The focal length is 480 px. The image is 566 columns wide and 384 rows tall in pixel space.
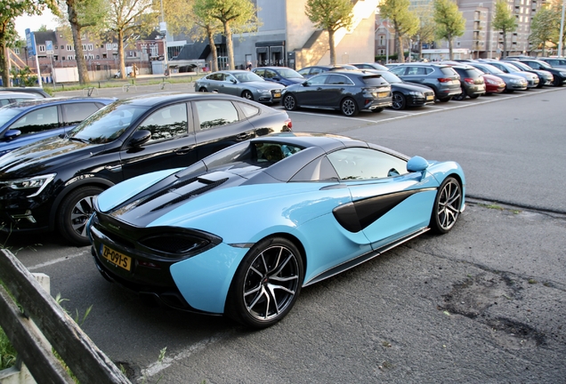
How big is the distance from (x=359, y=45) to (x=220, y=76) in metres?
42.6

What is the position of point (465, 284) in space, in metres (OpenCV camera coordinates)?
(1.70, 0.86, 4.48)

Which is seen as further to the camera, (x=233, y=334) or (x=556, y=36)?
(x=556, y=36)

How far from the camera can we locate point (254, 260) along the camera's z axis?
3574 mm

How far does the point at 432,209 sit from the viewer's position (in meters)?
5.42

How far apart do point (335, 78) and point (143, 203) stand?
15.1 m

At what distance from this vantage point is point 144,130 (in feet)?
20.2

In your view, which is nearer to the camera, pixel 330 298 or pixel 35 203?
pixel 330 298

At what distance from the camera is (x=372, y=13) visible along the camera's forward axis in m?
62.1

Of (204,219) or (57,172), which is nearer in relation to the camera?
(204,219)

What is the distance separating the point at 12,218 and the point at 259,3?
187ft

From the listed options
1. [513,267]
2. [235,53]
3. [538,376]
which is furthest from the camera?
[235,53]

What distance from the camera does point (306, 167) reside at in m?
4.26

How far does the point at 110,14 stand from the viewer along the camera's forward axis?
154 feet

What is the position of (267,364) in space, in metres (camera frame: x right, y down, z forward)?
(-0.11, 1.18, 3.30)

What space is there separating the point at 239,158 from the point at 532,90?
2836 centimetres

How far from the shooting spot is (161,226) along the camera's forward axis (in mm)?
3443

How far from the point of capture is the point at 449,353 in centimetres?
340

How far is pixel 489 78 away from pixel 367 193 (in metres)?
22.7

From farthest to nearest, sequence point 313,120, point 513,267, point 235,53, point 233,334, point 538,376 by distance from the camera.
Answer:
point 235,53 → point 313,120 → point 513,267 → point 233,334 → point 538,376

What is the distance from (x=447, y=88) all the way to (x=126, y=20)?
123 feet

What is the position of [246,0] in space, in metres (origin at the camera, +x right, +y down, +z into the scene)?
(-3.24, -17.23, 43.34)

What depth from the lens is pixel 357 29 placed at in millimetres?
60656
